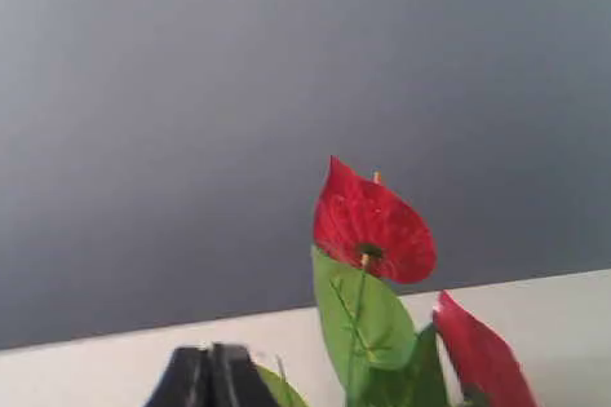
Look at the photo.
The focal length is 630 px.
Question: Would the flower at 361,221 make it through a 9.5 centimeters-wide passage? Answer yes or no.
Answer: Yes

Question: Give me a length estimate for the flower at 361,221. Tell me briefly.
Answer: From one end to the other, the flower at 361,221 is roughly 10 centimeters.

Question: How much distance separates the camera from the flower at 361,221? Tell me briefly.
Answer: The distance between the lens and the flower at 361,221 is 48 centimeters.

